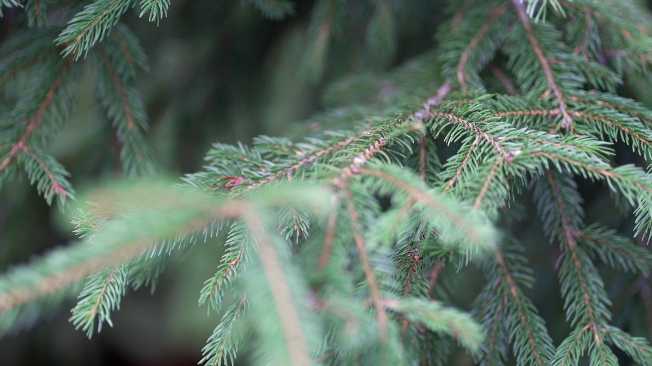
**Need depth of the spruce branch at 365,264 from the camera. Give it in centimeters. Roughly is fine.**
24 cm

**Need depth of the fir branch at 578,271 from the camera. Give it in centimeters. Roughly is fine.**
35 cm

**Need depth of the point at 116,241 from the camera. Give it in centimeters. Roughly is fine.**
23 cm

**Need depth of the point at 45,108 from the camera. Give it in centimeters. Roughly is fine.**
39 cm

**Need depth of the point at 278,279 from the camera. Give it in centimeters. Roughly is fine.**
22 cm

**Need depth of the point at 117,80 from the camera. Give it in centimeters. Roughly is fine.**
42 cm

